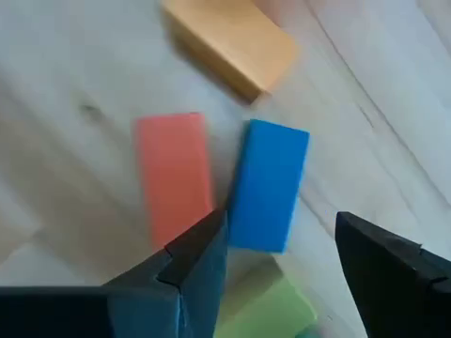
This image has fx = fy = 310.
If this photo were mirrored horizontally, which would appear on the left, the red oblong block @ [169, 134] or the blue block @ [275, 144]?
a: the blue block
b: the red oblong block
a: the blue block
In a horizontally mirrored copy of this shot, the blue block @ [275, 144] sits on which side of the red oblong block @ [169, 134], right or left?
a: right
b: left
b: left
